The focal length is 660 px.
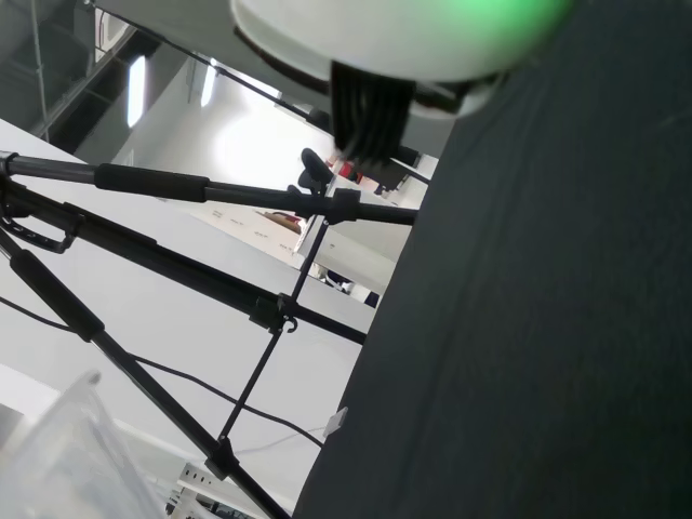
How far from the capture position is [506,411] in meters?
0.266

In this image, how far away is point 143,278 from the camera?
6.618ft

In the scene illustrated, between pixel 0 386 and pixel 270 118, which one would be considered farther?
pixel 270 118

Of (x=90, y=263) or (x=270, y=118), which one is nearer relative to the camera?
(x=90, y=263)

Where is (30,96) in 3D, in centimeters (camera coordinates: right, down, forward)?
(-254.6, -131.8, 534.4)

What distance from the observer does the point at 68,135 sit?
5.860 meters

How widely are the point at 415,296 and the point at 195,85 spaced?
20.681 ft

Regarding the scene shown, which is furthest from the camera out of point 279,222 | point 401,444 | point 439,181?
point 279,222

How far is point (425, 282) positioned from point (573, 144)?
18.5 cm

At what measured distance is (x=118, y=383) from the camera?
1.974 metres

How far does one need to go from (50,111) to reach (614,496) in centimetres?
620.7

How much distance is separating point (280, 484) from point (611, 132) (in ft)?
5.978

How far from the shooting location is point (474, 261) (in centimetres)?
41.2

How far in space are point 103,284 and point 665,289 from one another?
6.455ft

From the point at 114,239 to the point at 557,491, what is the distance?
0.715 m

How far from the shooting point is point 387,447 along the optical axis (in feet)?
1.282

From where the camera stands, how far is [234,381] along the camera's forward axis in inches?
77.34

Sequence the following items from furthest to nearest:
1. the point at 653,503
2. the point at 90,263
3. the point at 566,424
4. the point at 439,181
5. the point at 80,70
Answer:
the point at 80,70, the point at 90,263, the point at 439,181, the point at 566,424, the point at 653,503

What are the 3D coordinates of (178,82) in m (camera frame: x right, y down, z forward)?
(-1.622, -1.707, 6.350)

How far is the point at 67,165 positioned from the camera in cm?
75.6

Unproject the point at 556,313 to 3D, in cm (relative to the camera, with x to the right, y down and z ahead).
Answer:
(8.4, 2.1, 26.7)

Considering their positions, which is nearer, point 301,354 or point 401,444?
point 401,444

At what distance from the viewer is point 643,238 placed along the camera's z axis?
0.761 feet
